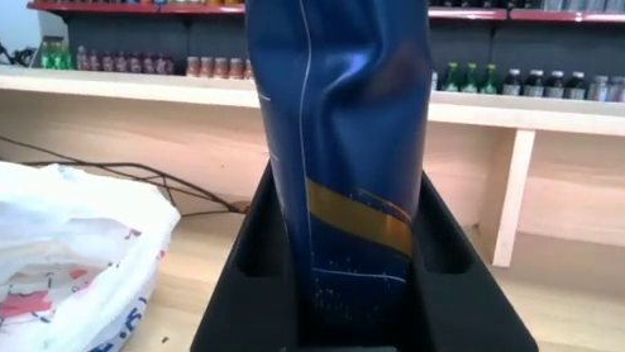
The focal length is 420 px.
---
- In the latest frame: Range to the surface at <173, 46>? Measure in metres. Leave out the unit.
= 1.93
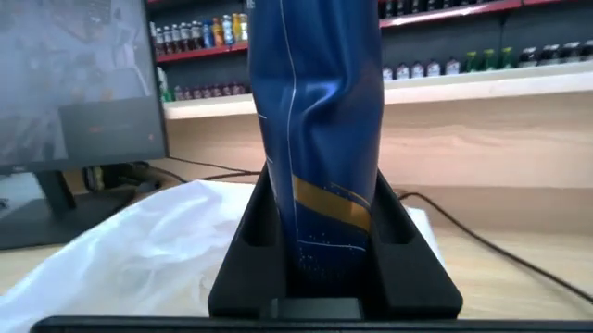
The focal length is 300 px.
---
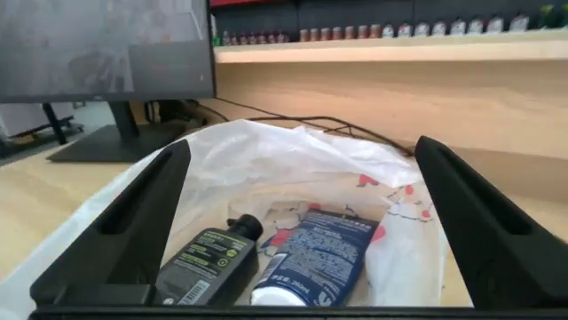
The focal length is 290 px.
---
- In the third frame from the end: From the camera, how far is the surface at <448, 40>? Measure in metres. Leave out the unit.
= 1.86
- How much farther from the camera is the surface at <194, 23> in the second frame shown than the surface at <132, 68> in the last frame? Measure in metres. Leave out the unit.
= 1.20
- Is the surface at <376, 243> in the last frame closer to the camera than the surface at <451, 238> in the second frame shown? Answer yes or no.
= Yes
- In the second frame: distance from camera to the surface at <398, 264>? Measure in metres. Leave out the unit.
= 0.07
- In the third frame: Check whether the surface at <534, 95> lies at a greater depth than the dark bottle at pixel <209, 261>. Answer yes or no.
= Yes
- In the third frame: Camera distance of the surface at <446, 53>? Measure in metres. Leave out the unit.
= 0.35
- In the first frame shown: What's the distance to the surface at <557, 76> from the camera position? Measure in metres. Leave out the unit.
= 1.60
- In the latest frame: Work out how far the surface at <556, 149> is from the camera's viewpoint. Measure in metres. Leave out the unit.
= 0.42
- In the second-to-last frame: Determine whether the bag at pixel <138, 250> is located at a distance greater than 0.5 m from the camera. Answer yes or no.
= No
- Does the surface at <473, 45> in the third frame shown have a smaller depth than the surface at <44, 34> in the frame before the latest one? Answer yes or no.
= Yes
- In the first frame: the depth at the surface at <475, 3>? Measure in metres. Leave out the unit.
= 1.76
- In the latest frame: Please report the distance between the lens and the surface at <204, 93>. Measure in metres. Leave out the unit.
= 0.52
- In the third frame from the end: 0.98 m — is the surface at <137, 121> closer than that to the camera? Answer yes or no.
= Yes
